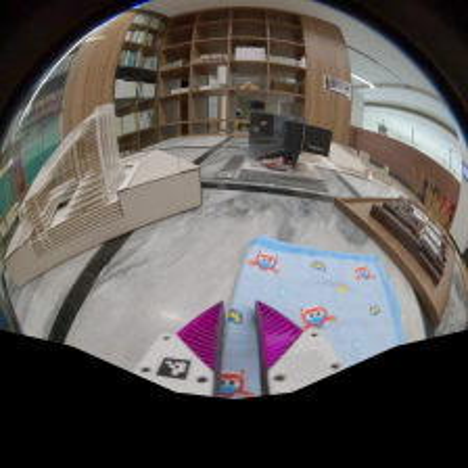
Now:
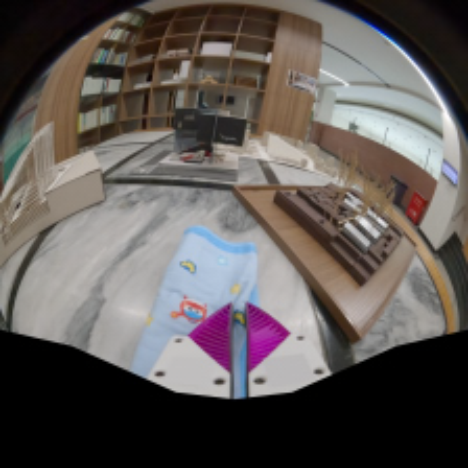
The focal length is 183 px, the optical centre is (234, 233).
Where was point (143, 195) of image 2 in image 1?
[248, 202]
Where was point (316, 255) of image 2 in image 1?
[411, 263]
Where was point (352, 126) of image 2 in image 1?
[381, 128]
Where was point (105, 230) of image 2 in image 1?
[225, 243]
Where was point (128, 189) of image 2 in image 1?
[224, 194]
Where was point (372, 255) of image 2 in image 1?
[439, 261]
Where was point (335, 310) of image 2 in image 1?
[429, 303]
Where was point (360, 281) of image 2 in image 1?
[435, 281]
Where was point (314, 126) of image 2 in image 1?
[348, 130]
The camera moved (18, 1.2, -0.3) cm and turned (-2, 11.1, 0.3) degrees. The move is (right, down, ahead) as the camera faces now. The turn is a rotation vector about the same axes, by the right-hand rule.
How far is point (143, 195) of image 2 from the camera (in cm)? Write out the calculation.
In image 1: (248, 202)
Lens distortion: too large to triangulate
Depth ~ 41.0 cm
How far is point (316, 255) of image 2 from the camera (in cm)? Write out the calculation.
In image 1: (411, 263)
Lens distortion: too large to triangulate
Depth ~ 31.2 cm
